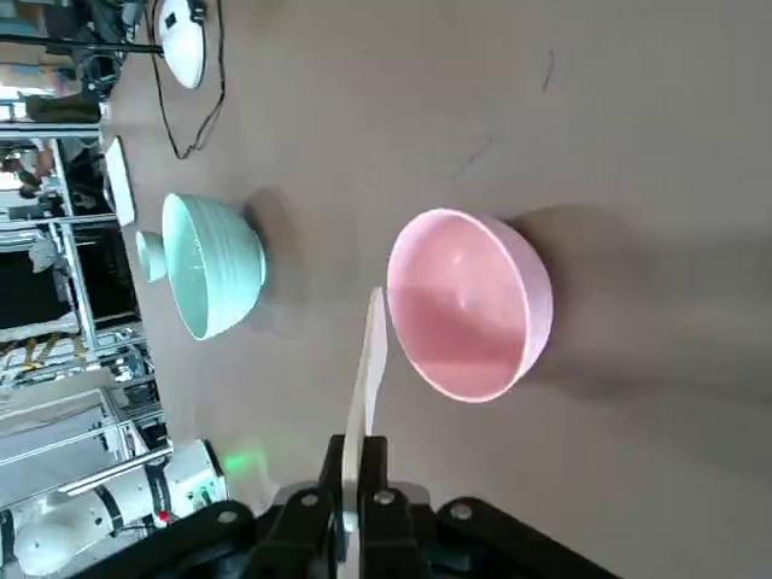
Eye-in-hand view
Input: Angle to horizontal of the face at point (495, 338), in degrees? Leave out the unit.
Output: 35
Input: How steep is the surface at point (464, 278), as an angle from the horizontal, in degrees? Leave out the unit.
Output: 10
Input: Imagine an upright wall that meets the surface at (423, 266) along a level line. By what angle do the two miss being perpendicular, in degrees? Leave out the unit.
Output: 64
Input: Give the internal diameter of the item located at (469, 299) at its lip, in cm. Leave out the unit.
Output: 11.3
